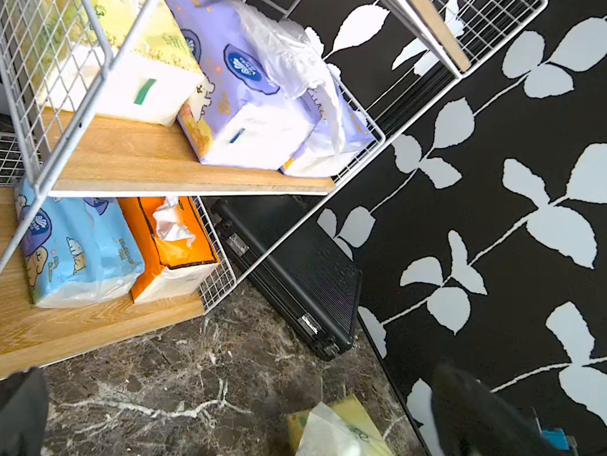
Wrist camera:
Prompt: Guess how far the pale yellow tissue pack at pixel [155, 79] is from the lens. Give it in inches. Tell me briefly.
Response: About 9.1 inches from the camera.

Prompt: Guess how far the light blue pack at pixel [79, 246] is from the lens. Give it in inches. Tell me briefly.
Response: About 15.4 inches from the camera.

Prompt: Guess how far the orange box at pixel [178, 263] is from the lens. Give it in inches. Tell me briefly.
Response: About 17.2 inches from the camera.

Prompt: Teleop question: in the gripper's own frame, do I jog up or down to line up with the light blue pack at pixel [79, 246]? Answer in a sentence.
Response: Move down.

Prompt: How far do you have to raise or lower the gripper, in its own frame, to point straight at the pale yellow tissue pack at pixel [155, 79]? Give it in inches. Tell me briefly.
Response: Estimate: 1.2 inches up.

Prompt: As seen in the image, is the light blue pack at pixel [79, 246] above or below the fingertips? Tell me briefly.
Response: The light blue pack at pixel [79, 246] appears above the fingertips in the image.

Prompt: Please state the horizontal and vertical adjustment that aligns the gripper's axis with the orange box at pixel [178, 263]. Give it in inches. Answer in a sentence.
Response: You'd move 3.0 inches left and 7.7 inches down.

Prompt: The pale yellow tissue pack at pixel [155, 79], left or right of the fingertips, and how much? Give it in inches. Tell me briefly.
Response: Should be 2.2 inches left.

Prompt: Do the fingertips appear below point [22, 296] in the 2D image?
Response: Yes.

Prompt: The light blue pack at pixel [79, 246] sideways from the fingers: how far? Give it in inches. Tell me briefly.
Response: About 6.6 inches left, I think.

